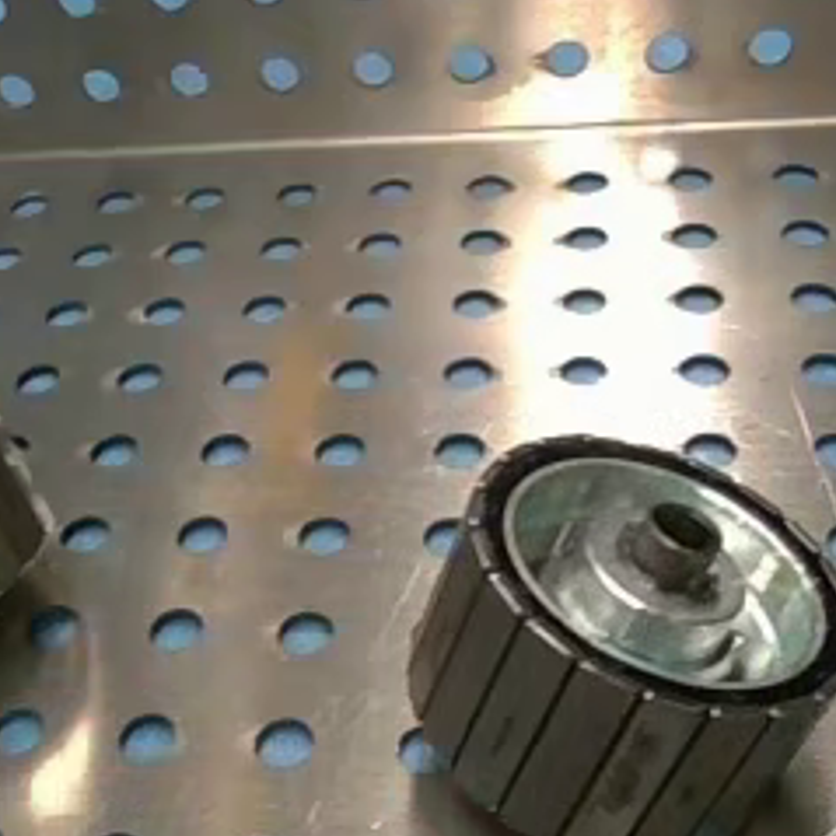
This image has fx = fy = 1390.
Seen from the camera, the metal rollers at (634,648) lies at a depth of 11.8 centimeters.
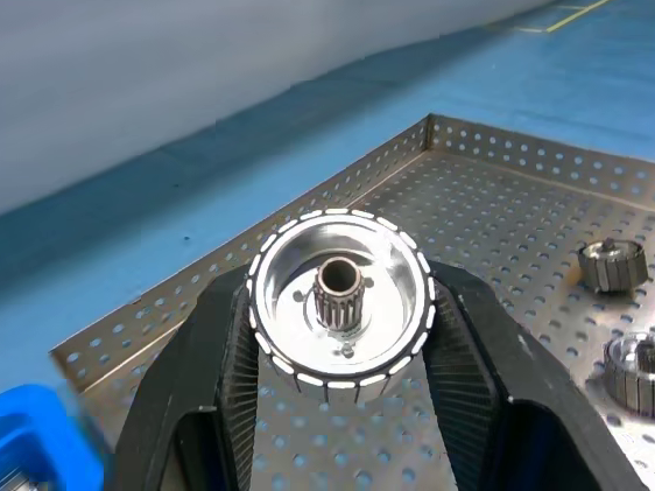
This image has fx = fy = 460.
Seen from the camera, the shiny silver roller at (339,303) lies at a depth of 8.2 centimeters.
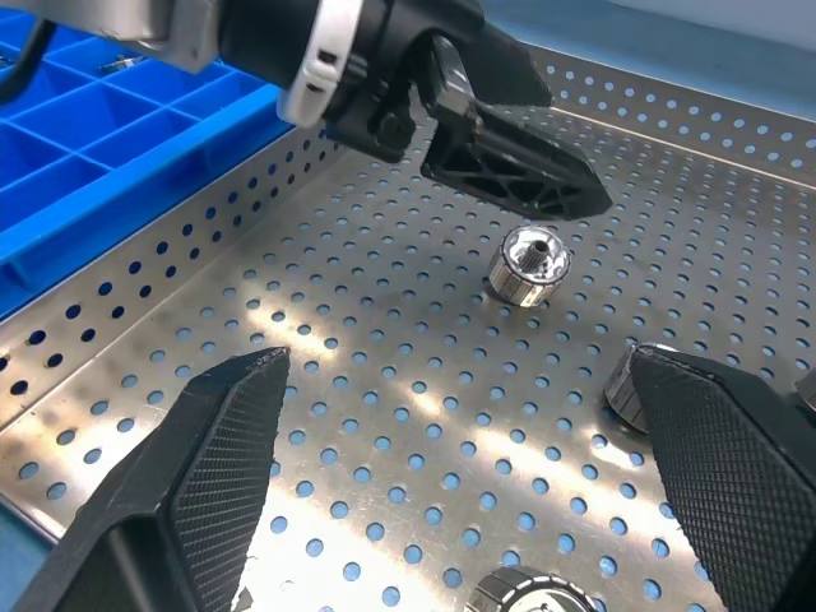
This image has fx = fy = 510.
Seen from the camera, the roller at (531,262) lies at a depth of 25.5 centimeters.
